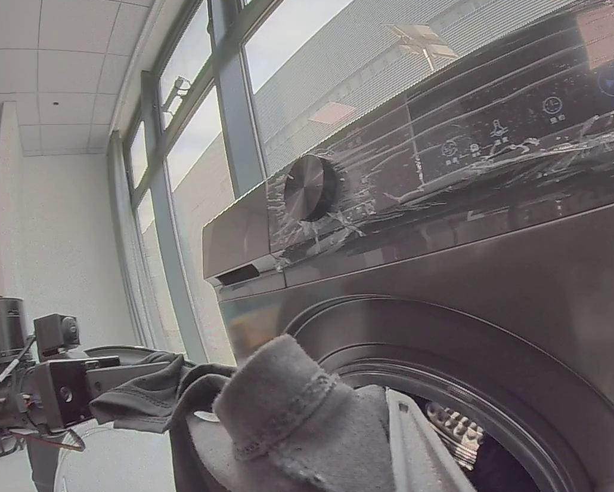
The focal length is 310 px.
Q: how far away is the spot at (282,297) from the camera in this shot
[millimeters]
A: Approx. 351 mm.
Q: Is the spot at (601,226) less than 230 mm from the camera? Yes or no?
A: Yes.
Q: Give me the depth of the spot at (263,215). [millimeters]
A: Approx. 354 mm.
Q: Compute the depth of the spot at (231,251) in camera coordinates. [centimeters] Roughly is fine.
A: Approx. 42 cm.
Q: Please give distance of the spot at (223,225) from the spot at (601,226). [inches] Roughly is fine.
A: Approx. 17 in.
